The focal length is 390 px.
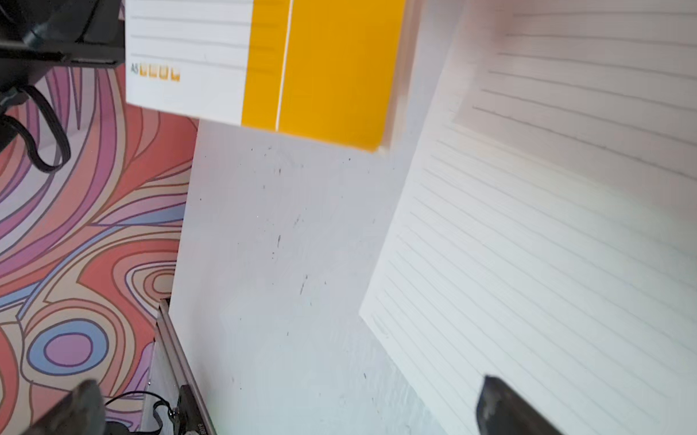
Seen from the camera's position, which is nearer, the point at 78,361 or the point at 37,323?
the point at 37,323

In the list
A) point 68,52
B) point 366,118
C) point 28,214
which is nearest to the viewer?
point 366,118

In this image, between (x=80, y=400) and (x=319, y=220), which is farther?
(x=319, y=220)

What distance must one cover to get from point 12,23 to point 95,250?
0.527 meters

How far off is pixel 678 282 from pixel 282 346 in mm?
278

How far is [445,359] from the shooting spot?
0.216 m

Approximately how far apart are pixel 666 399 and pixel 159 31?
0.234 m

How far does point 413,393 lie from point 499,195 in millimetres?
115

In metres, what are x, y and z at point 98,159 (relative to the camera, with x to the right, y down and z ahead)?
(-0.410, -0.088, 0.576)

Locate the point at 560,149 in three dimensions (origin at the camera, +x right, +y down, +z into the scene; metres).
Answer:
(0.087, -0.028, 0.175)

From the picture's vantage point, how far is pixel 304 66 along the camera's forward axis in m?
0.138

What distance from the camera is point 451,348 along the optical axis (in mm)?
213

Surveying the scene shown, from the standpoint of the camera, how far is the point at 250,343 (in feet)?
1.301

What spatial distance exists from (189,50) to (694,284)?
20.1 cm

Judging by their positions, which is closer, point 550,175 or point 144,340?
point 550,175

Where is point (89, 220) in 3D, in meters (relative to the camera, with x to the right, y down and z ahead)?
(-0.429, 0.005, 0.589)

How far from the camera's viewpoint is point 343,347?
0.932 feet

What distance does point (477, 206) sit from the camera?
0.204m

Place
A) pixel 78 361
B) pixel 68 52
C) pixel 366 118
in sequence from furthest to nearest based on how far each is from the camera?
pixel 78 361 → pixel 68 52 → pixel 366 118

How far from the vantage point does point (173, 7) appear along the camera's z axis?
0.157 meters

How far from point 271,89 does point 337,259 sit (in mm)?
168

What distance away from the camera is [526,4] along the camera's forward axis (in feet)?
0.614

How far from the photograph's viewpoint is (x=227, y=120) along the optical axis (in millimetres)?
158
